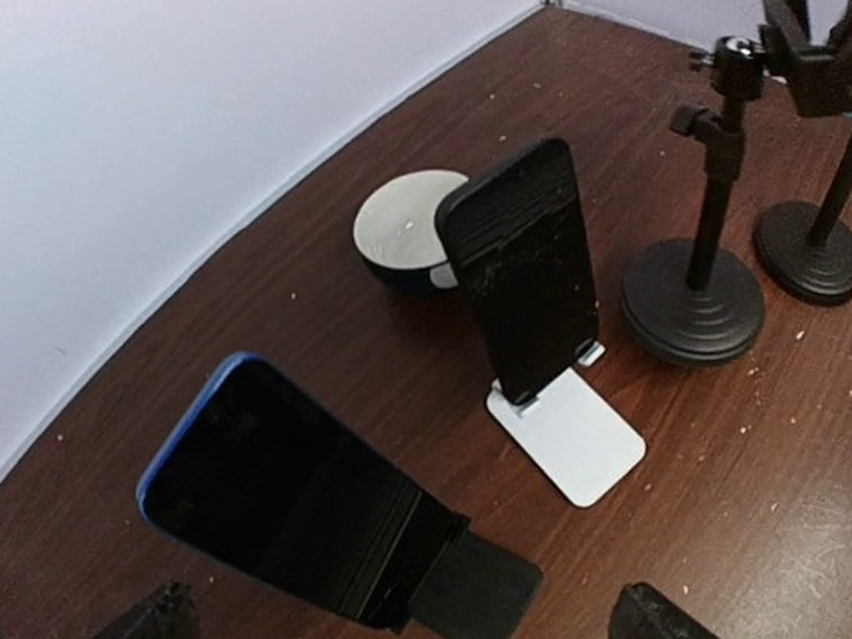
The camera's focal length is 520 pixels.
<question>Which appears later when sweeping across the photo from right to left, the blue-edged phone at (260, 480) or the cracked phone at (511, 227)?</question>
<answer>The blue-edged phone</answer>
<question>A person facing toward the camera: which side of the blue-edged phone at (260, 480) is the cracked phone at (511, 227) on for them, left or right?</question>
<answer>Left</answer>
